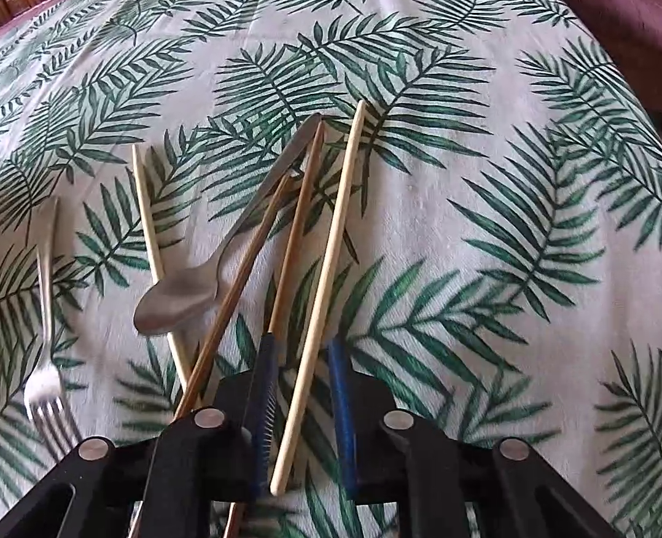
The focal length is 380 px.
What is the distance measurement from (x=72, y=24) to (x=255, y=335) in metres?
0.509

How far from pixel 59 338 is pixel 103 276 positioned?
4.2 centimetres

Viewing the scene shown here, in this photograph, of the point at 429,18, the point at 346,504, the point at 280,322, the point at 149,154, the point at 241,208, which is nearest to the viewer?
the point at 346,504

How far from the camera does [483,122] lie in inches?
7.34

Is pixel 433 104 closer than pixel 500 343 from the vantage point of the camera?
No

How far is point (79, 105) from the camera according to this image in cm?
23.7

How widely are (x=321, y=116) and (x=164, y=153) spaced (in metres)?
0.094

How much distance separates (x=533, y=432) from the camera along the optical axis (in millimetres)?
122

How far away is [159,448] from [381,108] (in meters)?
0.192

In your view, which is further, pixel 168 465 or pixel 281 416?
pixel 281 416

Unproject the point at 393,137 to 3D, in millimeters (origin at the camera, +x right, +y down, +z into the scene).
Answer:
(33, -67, 186)

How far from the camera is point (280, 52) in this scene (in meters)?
0.229

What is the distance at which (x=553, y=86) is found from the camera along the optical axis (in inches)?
7.72

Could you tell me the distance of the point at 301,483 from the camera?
12.4 centimetres

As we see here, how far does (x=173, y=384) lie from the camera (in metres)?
0.143

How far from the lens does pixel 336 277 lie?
0.157m

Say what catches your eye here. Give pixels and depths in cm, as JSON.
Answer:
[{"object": "long pale wooden chopstick", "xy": [324, 282], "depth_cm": 15.3}, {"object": "leaf-print tablecloth", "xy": [490, 147], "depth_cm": 17.9}, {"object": "silver metal spoon", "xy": [183, 300], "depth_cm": 14.9}, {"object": "silver metal fork", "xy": [45, 306], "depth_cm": 16.4}]

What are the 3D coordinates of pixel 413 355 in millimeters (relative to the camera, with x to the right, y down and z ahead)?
(32, 33, 141)
